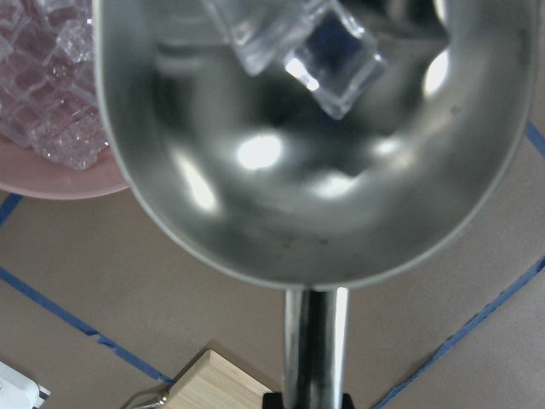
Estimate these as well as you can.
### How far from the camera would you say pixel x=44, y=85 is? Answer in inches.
Estimated at 9.4 in.

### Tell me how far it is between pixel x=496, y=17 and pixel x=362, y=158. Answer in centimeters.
I'd say 5.2 cm.

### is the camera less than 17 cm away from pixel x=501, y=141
Yep

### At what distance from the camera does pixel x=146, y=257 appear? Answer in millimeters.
Approximately 346 mm.

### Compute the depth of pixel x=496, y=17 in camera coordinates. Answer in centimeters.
It's roughly 10.8 cm from the lens.

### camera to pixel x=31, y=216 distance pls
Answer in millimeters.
It's 329 mm away.

